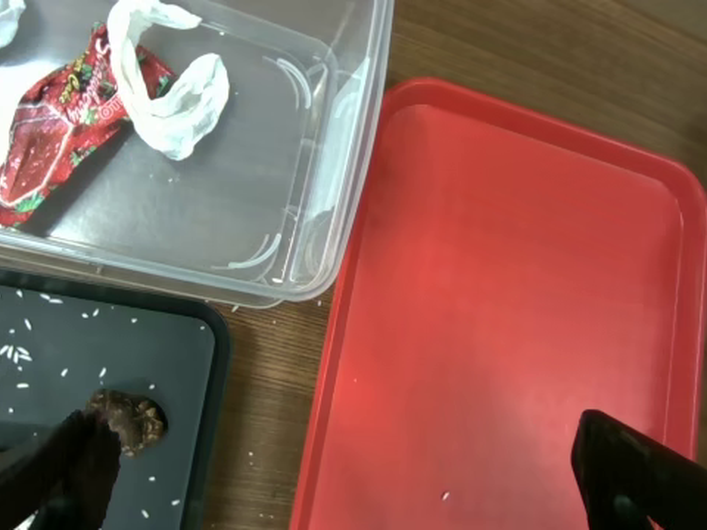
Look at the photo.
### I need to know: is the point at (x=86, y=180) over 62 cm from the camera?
No

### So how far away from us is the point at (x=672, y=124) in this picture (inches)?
16.4

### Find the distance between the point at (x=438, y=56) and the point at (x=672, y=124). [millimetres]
224

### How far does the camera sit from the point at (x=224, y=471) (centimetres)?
29.0

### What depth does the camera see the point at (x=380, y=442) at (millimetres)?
315

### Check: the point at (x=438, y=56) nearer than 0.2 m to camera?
No

